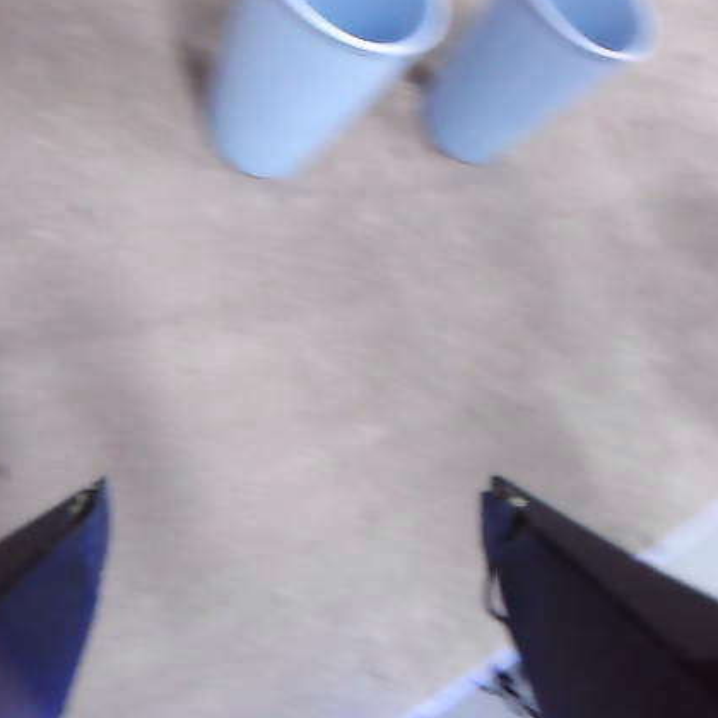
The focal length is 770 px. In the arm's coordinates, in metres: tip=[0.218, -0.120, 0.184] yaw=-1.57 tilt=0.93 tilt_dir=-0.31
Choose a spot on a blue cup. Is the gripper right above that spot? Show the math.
Blue cup: at (289, 67)
Spot straight below the gripper: (111, 655)
Gap right in the image ~ 0.033 m
Gap up in the image ~ 0.217 m
Image right, in the arm's axes = (cos(yaw), sin(yaw)) = (cos(-1.57), sin(-1.57)) = (0.001, -1.000)
Image up, in the arm's axes = (-sin(yaw), cos(yaw)) = (1.000, 0.001)
Move = gap right * image right + gap up * image up = 0.033 * (0.001, -1.000) + 0.217 * (1.000, 0.001) = (0.217, -0.033) m
New position = tip + move = (0.218, -0.120) + (0.217, -0.033) = (0.435, -0.153) m
Distance to move = sqrt(0.217**2 + (-0.033)**2) = 0.219 m
Lined up (within 0.02 m)? 0.219 >= 0.02, so no
